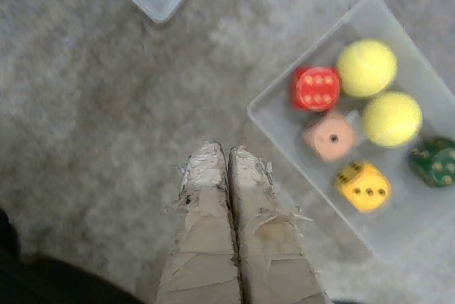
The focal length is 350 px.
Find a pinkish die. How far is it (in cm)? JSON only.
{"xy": [329, 137], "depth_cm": 41.4}
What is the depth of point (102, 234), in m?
0.52
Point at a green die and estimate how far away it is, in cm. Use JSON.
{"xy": [438, 160], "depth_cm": 41.6}
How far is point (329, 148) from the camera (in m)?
0.42
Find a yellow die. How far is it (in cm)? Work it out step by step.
Position in the image: (363, 186)
Opposite edges: (343, 168), (383, 204)
Size in the image = sqrt((383 - 343)^2 + (204 - 168)^2) = 54 px
True size ≈ 6.5 cm
Depth = focal length * true size / size in the image = 350 * 6.5 / 54 = 42.1 cm
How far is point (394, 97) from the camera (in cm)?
40.0
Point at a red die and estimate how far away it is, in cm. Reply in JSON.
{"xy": [315, 87], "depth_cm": 40.1}
